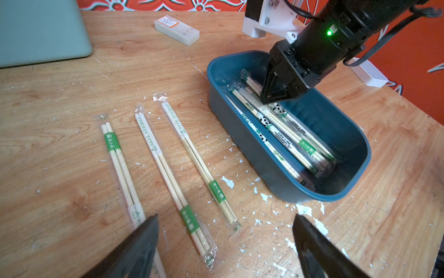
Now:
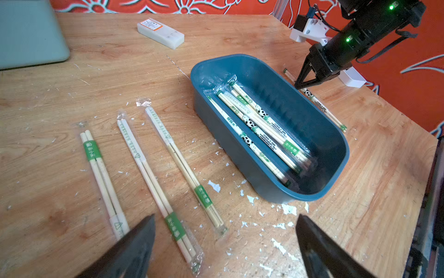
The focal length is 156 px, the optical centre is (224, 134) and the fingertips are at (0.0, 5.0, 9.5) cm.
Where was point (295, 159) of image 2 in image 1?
[311, 158]
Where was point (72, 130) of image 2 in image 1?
[94, 122]
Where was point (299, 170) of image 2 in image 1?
[315, 170]
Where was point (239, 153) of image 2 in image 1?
[253, 149]
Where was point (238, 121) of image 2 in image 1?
[252, 118]
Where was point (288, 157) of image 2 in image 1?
[304, 156]
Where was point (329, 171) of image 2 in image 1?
[348, 172]
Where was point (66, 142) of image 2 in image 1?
[88, 133]
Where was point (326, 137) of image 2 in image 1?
[345, 137]
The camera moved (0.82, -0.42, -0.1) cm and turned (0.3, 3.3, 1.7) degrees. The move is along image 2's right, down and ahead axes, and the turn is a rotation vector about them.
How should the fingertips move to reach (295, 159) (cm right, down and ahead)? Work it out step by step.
In image 1: (311, 158)
Lens distortion: small
With the camera's turn undone = (311, 158) rotated by (-0.3, -3.3, -1.7) degrees = (300, 156)
Disparity in x = 300 − 295 = 5 px, too small to triangulate
Depth by eye ≈ 26.5 cm
Right of the camera ≈ 12.2 cm
Down from the camera ≈ 3.9 cm
Offset = (right, down, depth) − fingertips = (12.2, 3.9, 26.5) − (0.0, 5.0, 9.5) = (12.2, -1.1, 17.0) cm
Is that point where the fingertips would close? no
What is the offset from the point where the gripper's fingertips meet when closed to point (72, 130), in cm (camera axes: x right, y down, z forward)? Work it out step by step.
In image 1: (94, 122)
Lens distortion: small
With the camera's turn undone = (94, 122) rotated by (-0.3, -3.3, -1.7) degrees = (78, 126)
Disparity in x = 78 − 72 = 6 px, too small to triangulate
Depth by eye ≈ 20.7 cm
Right of the camera = (x − centre x) × depth / focal length = (72 − 224) × 20.7 / 156 = -20.2 cm
Down from the camera = (y − centre y) × depth / focal length = (130 − 134) × 20.7 / 156 = -0.5 cm
Offset = (right, down, depth) − fingertips = (-20.2, -0.5, 20.7) − (0.0, 5.0, 9.5) = (-20.2, -5.5, 11.2) cm
Is that point where the fingertips would close? no
